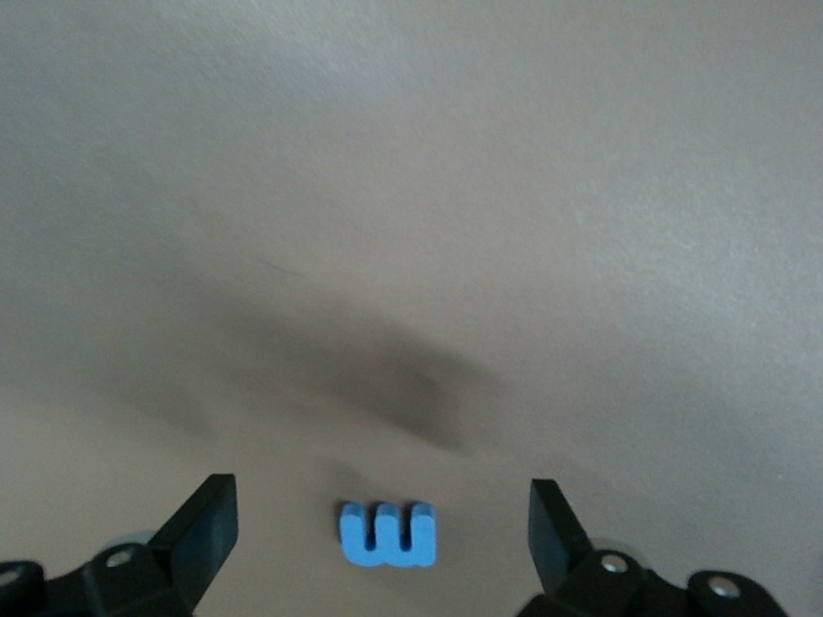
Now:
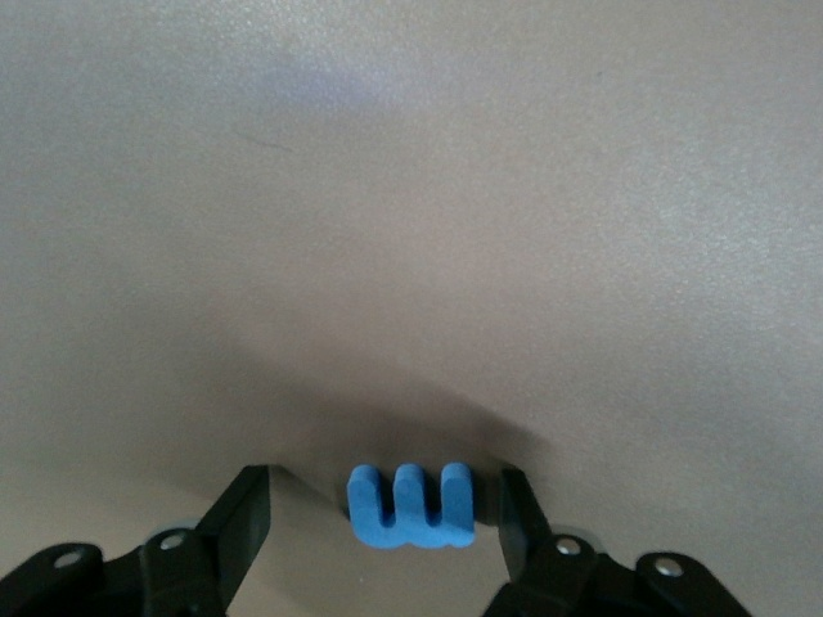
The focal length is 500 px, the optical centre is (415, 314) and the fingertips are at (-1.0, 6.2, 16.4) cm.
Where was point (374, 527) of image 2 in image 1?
[359, 550]
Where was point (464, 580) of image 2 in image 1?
[428, 590]
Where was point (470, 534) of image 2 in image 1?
[432, 556]
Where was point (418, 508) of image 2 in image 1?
[393, 538]
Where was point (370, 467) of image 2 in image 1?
[357, 504]
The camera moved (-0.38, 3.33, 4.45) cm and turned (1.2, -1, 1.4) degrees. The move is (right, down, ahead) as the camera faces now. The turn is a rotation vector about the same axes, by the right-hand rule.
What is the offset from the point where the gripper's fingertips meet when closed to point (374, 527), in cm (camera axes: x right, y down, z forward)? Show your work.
In image 1: (359, 550)
Lens distortion: small
Corrected for the turn = (359, 550) rotated by (-1.2, 1, -1.4) degrees = (373, 564)
Shift in y = 564 - 527 = 37 px
Pixels from centre = 564 - 314 = 250 px
Depth = (focal length * move down - pixels from centre * move ahead) / shift = (500 * 3.33 - 250 * 4.45) / 37 = (1665 - 1112.5) / 37 = 552.5 / 37 = 14.9 cm
Right of the camera = (x - centre x) * depth / focal length = (374 - 415) * 14.9 / 500 = -1.2 cm
Down from the camera = (y - centre y) * depth / focal length = (527 - 314) * 14.9 / 500 = 6.3 cm
From the fingertips = (right, down, depth) - fingertips = (-1.2, 6.3, 14.9) - (-1.0, 6.2, 16.4) = (-0.2, 0.1, -1.5) cm
Would the fingertips close on that exact spot? yes
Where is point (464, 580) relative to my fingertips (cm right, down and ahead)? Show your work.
In image 1: (428, 590)
Lens distortion: small
Corrected for the turn = (428, 590) rotated by (-1.2, 1, -1.4) degrees = (444, 604)
Shift in y = 604 - 580 = 24 px
Pixels from centre = 604 - 314 = 290 px
Depth = (focal length * move down - pixels from centre * move ahead) / shift = (500 * 3.33 - 290 * 4.45) / 24 = (1665 - 1290.5) / 24 = 374.5 / 24 = 15.6 cm
Right of the camera = (x - centre x) * depth / focal length = (464 - 415) * 15.6 / 500 = 1.5 cm
Down from the camera = (y - centre y) * depth / focal length = (580 - 314) * 15.6 / 500 = 8.3 cm
From the fingertips = (right, down, depth) - fingertips = (1.5, 8.3, 15.6) - (-1.0, 6.2, 16.4) = (2.5, 2.1, -0.8) cm
Would the fingertips close on that exact spot? no
